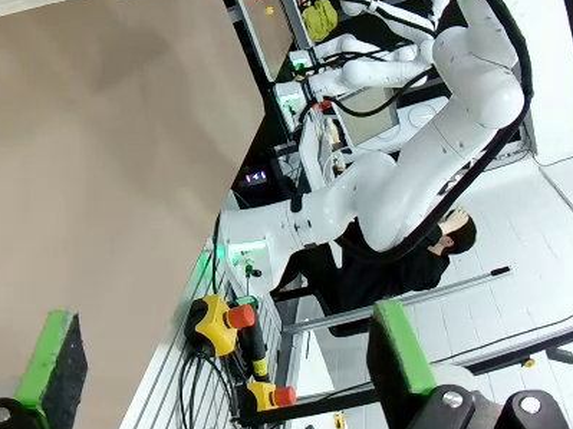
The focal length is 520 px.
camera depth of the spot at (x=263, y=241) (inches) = 42.1
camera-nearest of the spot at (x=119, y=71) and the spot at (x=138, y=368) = spot at (x=138, y=368)
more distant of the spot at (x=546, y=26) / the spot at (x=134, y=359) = spot at (x=546, y=26)
